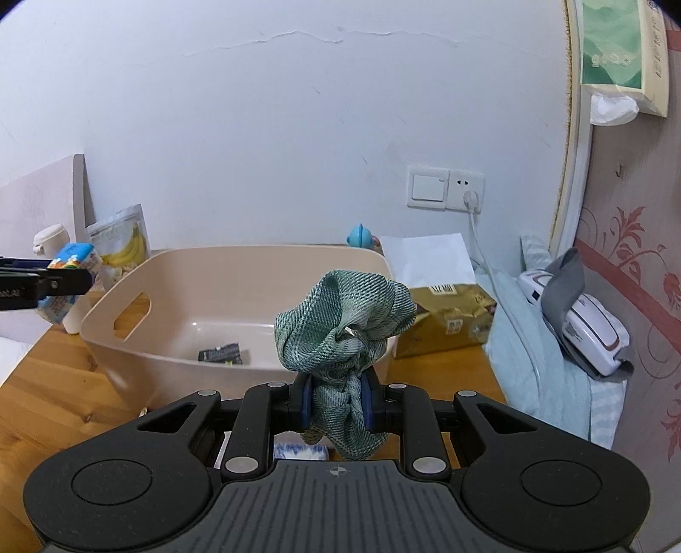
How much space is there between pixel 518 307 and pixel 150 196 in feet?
2.58

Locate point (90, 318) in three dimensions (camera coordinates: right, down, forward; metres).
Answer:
(-0.246, 0.019, 0.247)

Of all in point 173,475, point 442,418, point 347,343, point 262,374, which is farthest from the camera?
point 262,374

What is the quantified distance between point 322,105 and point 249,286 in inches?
15.63

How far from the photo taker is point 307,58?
1.590 ft

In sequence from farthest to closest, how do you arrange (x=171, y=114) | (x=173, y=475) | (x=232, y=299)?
(x=171, y=114)
(x=232, y=299)
(x=173, y=475)

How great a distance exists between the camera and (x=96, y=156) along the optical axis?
21.95 inches

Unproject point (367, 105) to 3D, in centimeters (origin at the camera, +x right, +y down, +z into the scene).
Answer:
(5.8, -37.9, 53.7)

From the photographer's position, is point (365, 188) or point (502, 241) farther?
point (502, 241)

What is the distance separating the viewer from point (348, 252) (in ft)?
1.20

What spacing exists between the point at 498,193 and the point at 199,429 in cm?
73.3

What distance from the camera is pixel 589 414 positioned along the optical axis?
369 millimetres

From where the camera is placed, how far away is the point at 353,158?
1.957 feet

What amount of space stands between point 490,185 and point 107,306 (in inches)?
28.48

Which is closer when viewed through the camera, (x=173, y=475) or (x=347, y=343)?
(x=173, y=475)

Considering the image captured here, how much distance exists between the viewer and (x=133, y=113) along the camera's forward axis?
20.27 inches

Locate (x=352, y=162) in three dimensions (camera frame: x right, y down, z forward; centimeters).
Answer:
(3.0, -27.6, 60.0)

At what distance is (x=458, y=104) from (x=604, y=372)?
0.56 meters

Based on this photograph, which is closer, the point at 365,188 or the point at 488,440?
the point at 488,440

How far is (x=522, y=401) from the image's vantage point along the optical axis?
34.9cm

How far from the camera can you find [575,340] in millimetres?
401

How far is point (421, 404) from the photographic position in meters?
0.09

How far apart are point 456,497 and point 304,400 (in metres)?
0.06
